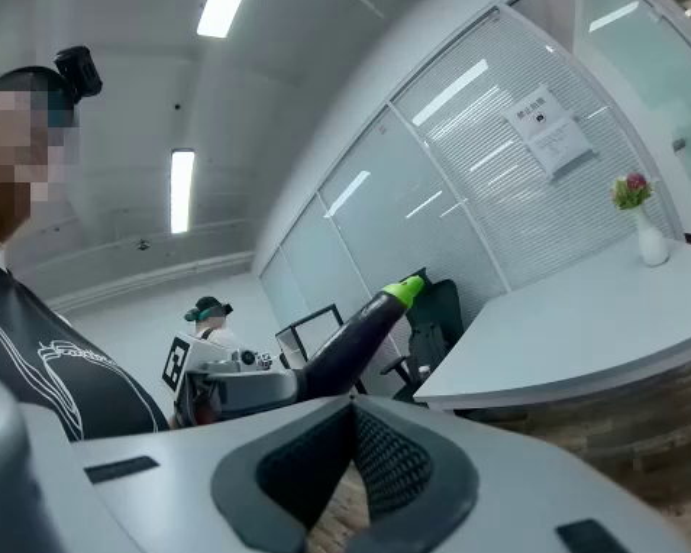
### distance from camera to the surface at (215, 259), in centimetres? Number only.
322.2

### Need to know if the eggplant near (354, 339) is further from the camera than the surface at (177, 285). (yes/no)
no

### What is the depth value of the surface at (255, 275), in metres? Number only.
3.835

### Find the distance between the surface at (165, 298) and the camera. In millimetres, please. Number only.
2947

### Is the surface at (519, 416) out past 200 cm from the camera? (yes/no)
no

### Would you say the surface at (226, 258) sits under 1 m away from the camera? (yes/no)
no

